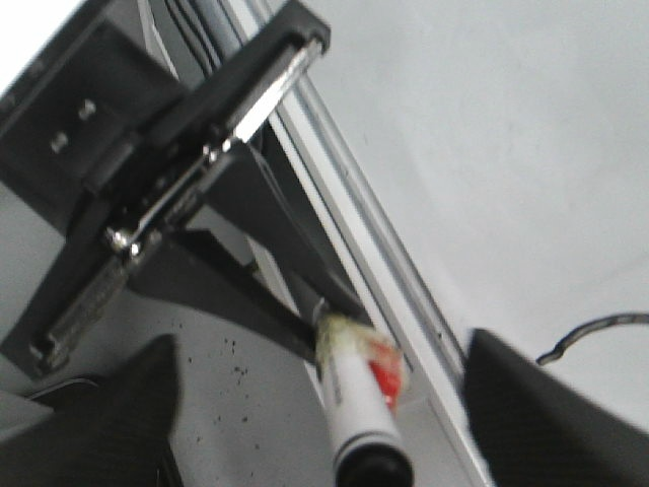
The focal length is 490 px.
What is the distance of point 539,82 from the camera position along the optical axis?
0.179 metres

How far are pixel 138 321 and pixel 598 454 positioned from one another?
1.133 meters

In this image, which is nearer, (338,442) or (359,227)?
(338,442)

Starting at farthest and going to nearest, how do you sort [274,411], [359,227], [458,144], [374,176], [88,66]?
1. [274,411]
2. [359,227]
3. [374,176]
4. [458,144]
5. [88,66]

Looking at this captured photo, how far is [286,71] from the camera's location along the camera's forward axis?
180 millimetres

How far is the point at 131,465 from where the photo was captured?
0.084 m

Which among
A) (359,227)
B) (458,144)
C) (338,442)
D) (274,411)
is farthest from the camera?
(274,411)

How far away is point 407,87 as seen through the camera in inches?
9.89

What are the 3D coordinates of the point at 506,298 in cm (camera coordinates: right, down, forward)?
(8.5, 3.1, 23.8)

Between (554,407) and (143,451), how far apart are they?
0.070m

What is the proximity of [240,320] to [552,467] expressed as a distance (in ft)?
0.359

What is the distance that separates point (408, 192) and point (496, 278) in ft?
0.239

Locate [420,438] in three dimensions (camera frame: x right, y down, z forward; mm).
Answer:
(77, 171, 416)

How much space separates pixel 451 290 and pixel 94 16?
0.213 meters

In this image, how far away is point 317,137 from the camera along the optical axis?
0.396 meters

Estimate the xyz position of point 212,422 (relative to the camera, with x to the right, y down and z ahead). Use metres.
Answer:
(-0.239, 0.390, 1.029)

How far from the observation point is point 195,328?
43.61 inches

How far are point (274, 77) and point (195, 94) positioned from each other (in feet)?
0.105

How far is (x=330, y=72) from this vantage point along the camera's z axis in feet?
1.061

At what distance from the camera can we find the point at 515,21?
0.591 ft

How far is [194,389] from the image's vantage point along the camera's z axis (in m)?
1.052

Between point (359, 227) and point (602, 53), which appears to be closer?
point (602, 53)
